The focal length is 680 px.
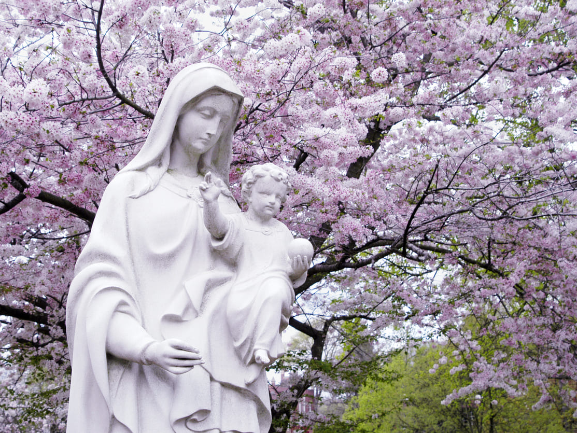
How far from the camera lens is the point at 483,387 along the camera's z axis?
12.8 meters

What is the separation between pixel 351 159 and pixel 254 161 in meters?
1.24

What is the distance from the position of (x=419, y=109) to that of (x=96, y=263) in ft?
28.4

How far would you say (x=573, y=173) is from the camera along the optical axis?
420 inches

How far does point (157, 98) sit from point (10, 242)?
403 cm

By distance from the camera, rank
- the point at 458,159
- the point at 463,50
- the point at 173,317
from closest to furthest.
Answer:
the point at 173,317 < the point at 458,159 < the point at 463,50

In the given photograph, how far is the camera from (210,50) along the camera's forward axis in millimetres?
8901

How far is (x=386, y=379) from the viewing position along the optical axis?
11.0 m

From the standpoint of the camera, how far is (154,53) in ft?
29.7

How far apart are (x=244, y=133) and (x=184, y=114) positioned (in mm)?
4856

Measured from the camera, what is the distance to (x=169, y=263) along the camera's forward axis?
3280mm

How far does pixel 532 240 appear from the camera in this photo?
10387 millimetres

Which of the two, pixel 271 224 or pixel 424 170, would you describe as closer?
pixel 271 224

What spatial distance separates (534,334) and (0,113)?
8990 millimetres

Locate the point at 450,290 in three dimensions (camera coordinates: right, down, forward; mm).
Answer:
(2713, 1235, 11397)

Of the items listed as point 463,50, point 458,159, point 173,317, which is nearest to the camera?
point 173,317

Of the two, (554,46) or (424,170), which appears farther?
(554,46)

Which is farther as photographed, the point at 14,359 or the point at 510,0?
the point at 510,0

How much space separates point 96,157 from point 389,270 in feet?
22.3

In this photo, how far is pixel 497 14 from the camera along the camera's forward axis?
38.9 feet

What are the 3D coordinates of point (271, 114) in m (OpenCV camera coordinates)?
(-0.21, -1.24, 8.25)

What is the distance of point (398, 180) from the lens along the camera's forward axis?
10.7 m

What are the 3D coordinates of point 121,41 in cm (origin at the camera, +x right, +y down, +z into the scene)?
(-232, -242, 934)
